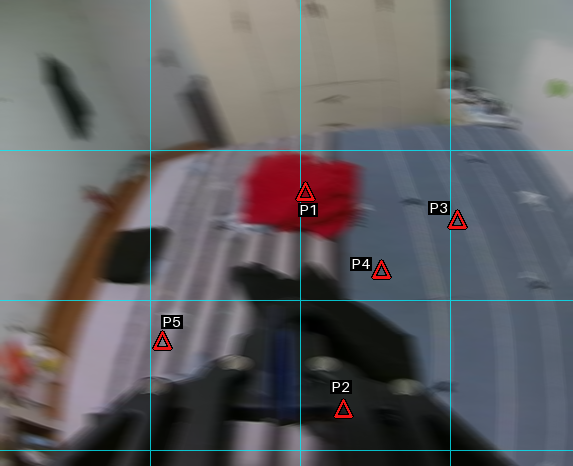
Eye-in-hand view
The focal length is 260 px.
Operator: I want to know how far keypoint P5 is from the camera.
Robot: 637 millimeters
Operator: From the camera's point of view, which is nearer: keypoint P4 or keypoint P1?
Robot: Keypoint P4
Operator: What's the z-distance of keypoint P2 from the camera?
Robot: 61 millimeters
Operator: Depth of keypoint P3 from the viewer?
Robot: 672 millimeters
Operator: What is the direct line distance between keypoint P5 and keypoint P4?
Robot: 624 millimeters
